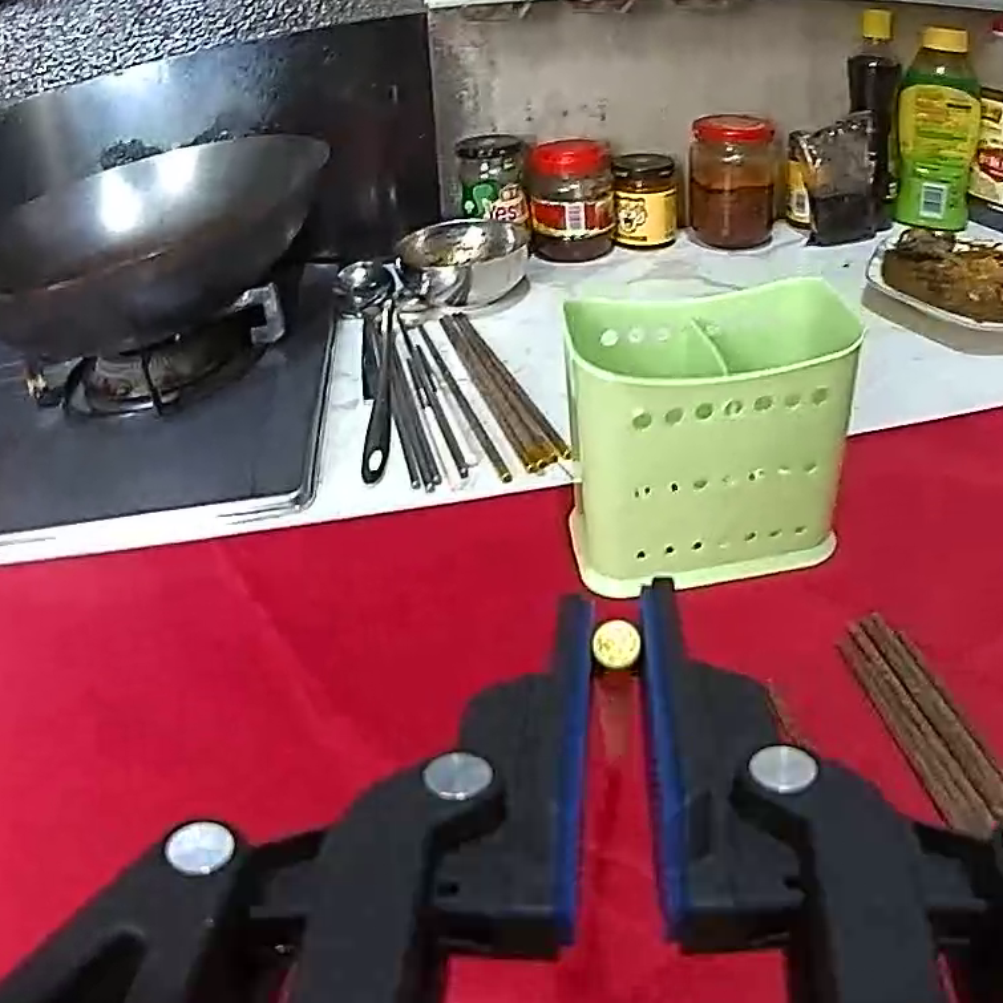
<question>Hey, how wide's the light green utensil holder at x=710, y=443? Round it.</question>
<answer>5 inches</answer>
<question>Tell me the distance from the viewpoint to the light green utensil holder at x=710, y=443. Round it.</question>
<answer>15 inches</answer>
